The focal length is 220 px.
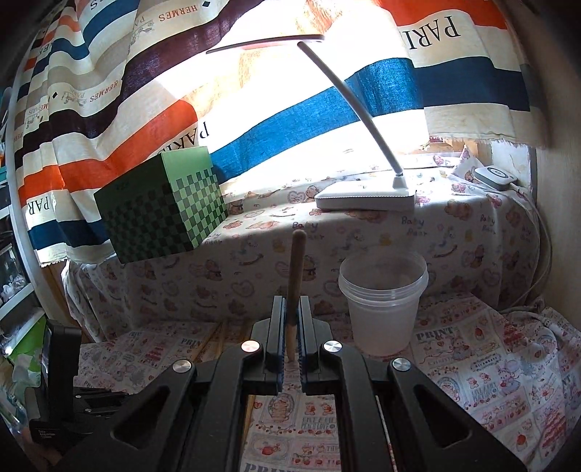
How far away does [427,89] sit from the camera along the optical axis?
0.221m

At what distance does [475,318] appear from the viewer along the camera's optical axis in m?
0.206

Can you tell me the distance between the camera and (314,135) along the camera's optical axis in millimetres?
324

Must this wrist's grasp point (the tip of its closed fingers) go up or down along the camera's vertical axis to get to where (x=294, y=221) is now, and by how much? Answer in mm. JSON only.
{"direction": "up", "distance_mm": 65}

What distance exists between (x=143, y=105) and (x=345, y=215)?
37.2 cm

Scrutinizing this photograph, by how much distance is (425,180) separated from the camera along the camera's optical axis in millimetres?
305

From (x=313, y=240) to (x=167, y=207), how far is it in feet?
0.621

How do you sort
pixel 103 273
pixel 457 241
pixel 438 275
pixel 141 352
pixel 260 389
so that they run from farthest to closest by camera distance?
pixel 103 273
pixel 141 352
pixel 438 275
pixel 457 241
pixel 260 389

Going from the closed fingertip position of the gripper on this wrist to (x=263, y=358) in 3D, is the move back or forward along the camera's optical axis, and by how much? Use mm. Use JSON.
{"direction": "back", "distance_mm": 54}

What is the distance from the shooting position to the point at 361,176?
1.111ft

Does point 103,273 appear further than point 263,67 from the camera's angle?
Yes

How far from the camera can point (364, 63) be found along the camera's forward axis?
183 millimetres

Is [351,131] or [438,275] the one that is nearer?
[438,275]

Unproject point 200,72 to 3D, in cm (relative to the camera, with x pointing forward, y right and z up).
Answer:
(29.2, -16.5, 31.7)

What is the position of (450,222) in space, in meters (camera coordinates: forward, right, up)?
(0.234, 0.207, 0.029)

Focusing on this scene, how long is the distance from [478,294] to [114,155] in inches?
27.00

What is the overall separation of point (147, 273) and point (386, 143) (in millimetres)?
414

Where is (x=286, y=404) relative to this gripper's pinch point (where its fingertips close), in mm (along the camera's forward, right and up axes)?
(64, -5, -132)

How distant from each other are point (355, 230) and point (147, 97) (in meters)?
0.394

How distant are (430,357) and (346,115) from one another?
34.0 centimetres

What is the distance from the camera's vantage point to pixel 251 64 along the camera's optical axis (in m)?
0.272

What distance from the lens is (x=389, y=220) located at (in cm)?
24.6

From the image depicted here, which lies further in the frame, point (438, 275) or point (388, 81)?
point (438, 275)

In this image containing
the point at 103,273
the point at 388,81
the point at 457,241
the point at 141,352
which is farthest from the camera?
the point at 103,273

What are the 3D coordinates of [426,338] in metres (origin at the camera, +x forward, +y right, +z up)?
(0.223, 0.169, -0.116)

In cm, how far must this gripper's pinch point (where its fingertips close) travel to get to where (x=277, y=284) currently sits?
17.6

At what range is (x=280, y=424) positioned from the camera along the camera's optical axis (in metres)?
0.170
